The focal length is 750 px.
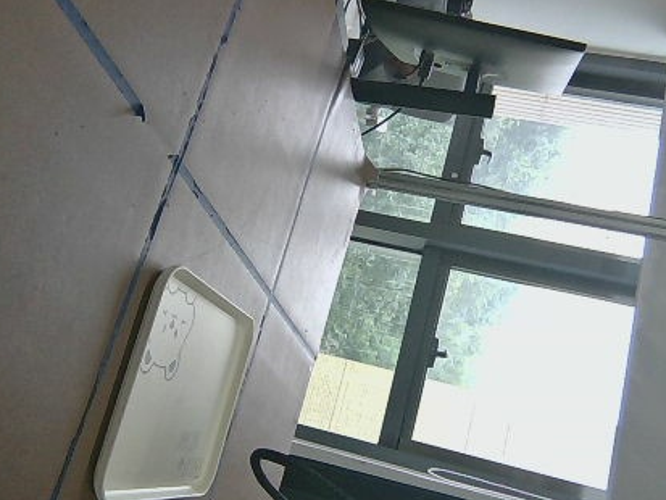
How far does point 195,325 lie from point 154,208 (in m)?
0.187

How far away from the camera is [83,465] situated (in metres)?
0.616

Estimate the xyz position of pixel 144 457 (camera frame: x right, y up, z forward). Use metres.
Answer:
(-0.185, -0.203, 0.729)

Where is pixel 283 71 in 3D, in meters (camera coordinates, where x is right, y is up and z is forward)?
(-0.061, 0.216, 0.913)

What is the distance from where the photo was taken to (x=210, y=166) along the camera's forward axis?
0.749m

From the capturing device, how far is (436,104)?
1.332m

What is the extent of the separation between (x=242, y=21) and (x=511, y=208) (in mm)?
815

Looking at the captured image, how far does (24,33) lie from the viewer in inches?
17.40

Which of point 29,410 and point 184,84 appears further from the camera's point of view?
point 184,84

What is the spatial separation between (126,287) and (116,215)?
0.071m

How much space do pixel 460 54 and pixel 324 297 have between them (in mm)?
495

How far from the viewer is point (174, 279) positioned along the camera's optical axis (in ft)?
2.342

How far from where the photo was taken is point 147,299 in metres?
0.668

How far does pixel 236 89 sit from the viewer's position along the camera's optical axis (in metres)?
0.775

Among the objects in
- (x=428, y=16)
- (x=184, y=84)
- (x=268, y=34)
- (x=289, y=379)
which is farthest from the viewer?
(x=289, y=379)

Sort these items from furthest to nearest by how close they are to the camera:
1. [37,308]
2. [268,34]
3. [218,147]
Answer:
1. [268,34]
2. [218,147]
3. [37,308]

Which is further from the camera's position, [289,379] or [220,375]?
[289,379]

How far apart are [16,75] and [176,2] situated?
0.208 m

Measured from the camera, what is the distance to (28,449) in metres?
0.532

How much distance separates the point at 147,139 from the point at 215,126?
0.456 ft

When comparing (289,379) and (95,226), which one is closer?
(95,226)

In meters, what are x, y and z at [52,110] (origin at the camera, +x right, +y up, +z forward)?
(-0.181, 0.090, 0.483)

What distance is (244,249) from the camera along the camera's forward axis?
0.903 metres
